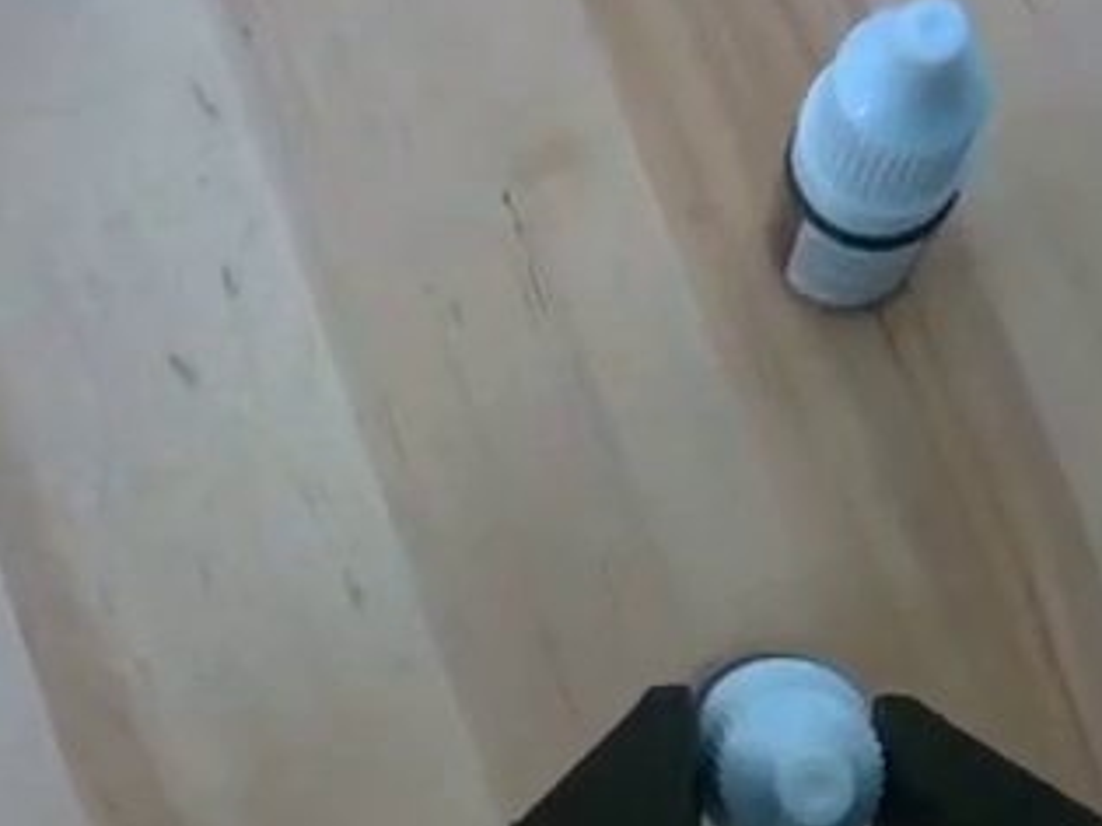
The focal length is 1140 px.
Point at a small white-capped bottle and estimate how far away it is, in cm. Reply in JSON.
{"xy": [897, 99], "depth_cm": 9.8}
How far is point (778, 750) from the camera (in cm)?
9.4
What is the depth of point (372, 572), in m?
0.136
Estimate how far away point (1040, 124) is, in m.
0.142
